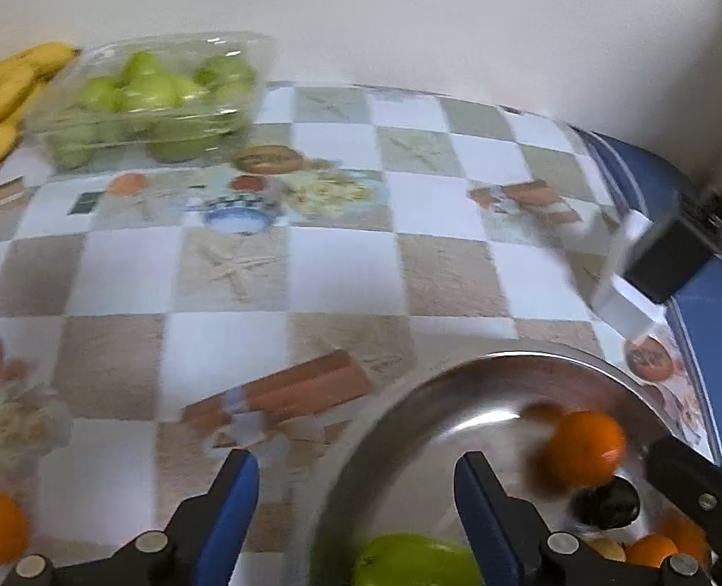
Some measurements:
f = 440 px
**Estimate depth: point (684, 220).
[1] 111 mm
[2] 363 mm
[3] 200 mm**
[3] 200 mm

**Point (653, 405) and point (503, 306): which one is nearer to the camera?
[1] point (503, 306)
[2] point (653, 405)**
[2] point (653, 405)

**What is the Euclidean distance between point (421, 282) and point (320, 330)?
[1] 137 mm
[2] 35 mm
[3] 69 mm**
[3] 69 mm

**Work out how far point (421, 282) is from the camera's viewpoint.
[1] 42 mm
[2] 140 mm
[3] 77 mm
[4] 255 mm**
[4] 255 mm

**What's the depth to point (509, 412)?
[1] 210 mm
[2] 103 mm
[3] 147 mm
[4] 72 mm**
[1] 210 mm

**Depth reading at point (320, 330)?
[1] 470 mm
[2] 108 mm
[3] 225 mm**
[3] 225 mm

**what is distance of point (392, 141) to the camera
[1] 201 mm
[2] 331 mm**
[2] 331 mm

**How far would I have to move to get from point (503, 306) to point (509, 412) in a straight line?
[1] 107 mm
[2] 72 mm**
[2] 72 mm

